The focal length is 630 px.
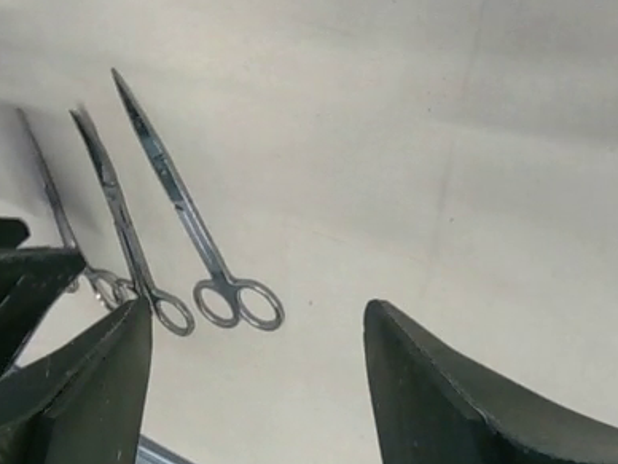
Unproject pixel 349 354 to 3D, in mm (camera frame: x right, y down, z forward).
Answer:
(18, 55, 280)

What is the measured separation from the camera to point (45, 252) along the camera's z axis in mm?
287

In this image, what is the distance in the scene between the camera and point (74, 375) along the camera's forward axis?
0.306 ft

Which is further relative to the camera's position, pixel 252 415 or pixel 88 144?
pixel 252 415

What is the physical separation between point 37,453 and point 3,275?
8.71 inches

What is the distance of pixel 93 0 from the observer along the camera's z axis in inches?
9.18

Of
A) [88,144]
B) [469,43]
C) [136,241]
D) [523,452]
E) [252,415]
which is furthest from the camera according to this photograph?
[252,415]

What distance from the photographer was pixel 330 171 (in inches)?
8.90

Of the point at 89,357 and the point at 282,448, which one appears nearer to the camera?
the point at 89,357

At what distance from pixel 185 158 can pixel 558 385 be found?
168 millimetres

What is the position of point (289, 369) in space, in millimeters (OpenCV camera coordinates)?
(-10, 68, 311)

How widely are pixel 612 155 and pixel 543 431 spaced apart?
0.402 ft

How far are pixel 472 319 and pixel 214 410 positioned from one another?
0.199 m

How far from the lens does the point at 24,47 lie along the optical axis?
26.8cm

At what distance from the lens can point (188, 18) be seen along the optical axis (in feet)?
0.711

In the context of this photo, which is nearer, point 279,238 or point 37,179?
point 279,238

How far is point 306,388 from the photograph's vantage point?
312 mm

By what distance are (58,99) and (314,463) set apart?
0.235m

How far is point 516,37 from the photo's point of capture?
0.169 metres

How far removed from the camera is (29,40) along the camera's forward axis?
26.5 cm

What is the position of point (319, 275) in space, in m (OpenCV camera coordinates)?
(0.004, 0.018, 0.260)

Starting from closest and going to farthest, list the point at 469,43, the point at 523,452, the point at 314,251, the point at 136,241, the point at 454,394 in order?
the point at 523,452 < the point at 454,394 < the point at 469,43 < the point at 314,251 < the point at 136,241

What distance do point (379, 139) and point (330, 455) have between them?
0.199 meters
